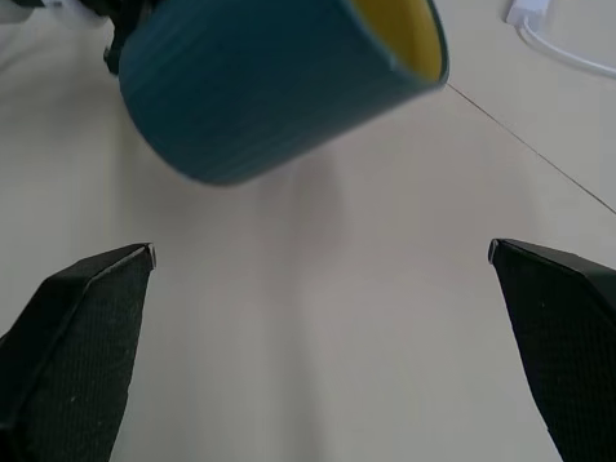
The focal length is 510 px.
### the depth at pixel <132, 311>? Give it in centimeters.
9.2

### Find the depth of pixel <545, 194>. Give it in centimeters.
28.2

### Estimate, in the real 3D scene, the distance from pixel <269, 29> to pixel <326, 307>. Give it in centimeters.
13.9

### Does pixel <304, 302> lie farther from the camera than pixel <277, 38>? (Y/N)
Y.

